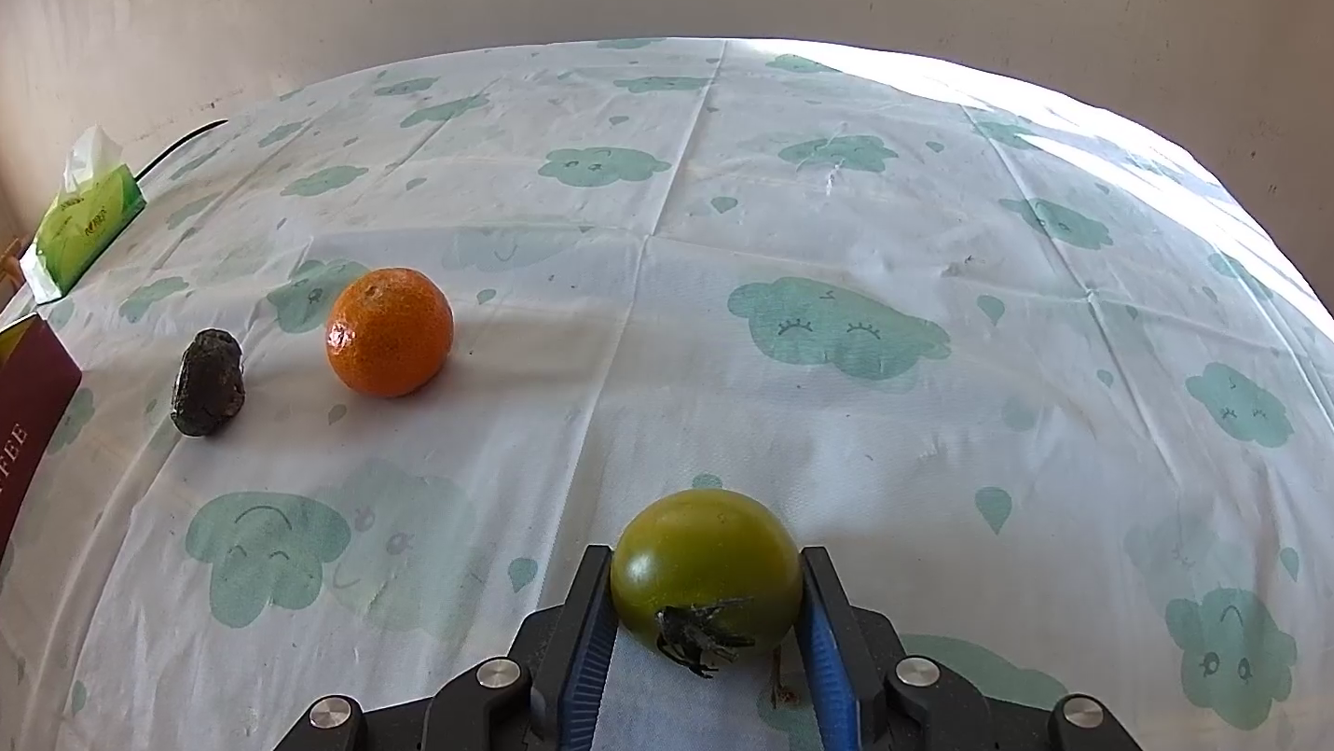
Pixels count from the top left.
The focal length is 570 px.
Question: Is the green tomato at (707,578) skinnier than 7 centimeters?
Answer: yes

Question: To reach the dark wrinkled fruit at (209,382), which way would the cloud-print cloth at (800,250) need to slide across the image, right or left?
Answer: left

Question: Given the dark wrinkled fruit at (209,382), is the green tomato at (707,578) left or right of it in the image?
Answer: right

Question: The dark wrinkled fruit at (209,382) is fixed in place. Closer to the camera or farther from it: which way does the cloud-print cloth at (800,250) have to go to reach it?
Answer: closer

Question: Relative to the cloud-print cloth at (800,250), is the green tomato at (707,578) farther from or closer to the camera?
Answer: closer

Question: quick one: in the image, would the dark wrinkled fruit at (209,382) go down or up to get to the green tomato at (707,578)?
Answer: down

